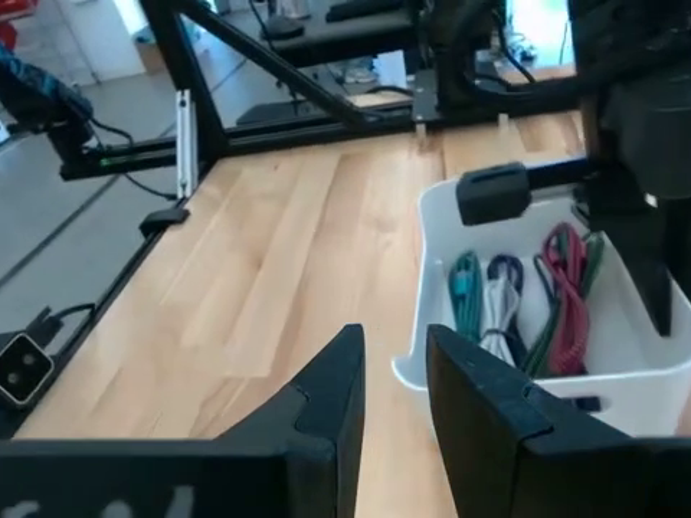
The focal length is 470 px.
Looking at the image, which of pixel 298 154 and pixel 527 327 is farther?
pixel 298 154

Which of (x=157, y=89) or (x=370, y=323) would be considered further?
(x=157, y=89)

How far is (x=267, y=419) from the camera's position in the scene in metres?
0.062

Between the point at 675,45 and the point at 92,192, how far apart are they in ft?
10.446

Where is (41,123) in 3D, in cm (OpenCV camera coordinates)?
(-45.4, -20.3, 69.7)

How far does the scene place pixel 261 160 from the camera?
669mm

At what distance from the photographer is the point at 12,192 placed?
315.3cm

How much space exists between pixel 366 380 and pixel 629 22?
0.250m

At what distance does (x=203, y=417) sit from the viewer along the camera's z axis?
328 millimetres

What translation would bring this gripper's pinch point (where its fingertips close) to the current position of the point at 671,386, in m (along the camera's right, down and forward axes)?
(0.124, 0.034, 0.080)

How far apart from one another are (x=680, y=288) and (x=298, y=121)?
1.920 ft

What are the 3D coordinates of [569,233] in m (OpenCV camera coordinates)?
(0.166, -0.019, 0.339)

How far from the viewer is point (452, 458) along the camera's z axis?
0.088m

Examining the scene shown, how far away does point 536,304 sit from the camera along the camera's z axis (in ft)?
1.101

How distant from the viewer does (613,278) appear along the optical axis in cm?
32.0

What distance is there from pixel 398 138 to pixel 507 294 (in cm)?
35.0

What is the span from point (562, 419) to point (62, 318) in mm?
464

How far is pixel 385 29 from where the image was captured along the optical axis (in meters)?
0.927

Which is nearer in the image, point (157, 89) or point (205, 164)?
point (205, 164)

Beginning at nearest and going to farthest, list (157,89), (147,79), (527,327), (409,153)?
(527,327) < (409,153) < (157,89) < (147,79)

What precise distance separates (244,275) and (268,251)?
0.040 metres

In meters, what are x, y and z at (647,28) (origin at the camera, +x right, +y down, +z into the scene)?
(0.119, -0.091, 0.178)

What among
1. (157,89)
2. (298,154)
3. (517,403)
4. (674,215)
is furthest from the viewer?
(157,89)

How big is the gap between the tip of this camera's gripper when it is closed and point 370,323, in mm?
260

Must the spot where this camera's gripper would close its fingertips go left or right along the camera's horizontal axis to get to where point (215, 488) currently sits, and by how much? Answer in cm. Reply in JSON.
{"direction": "left", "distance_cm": 2.3}

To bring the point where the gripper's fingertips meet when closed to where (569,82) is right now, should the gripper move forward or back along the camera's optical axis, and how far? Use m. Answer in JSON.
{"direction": "forward", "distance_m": 0.094}

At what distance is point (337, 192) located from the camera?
54.9 centimetres
